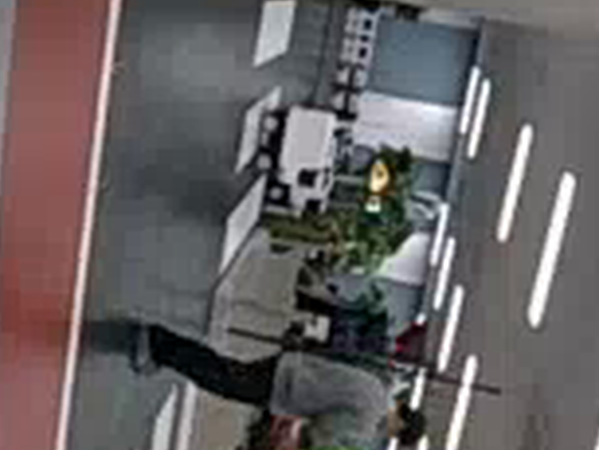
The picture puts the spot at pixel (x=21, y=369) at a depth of 3.32 m.
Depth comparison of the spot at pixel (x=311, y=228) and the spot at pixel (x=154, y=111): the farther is the spot at pixel (x=311, y=228).
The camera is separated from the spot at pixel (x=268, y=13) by 7.35 m.
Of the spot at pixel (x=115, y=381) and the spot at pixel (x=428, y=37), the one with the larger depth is the spot at pixel (x=428, y=37).
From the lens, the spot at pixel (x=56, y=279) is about 3.51 m away.
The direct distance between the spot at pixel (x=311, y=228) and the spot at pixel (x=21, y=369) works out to 6.60 m.
